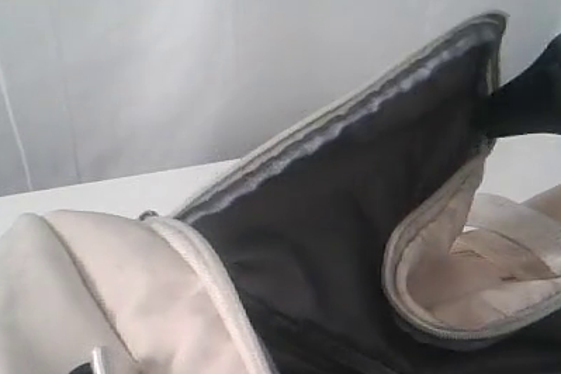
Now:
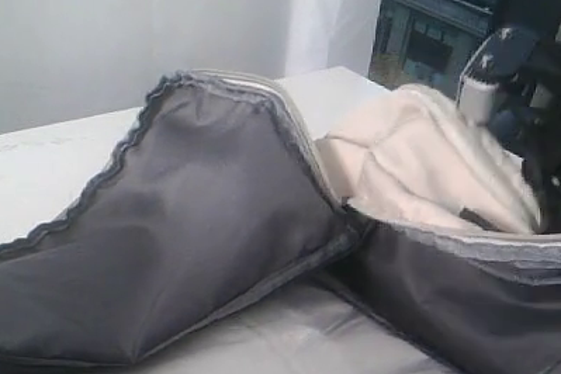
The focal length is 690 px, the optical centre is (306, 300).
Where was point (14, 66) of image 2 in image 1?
[292, 91]
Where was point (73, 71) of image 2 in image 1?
[342, 96]
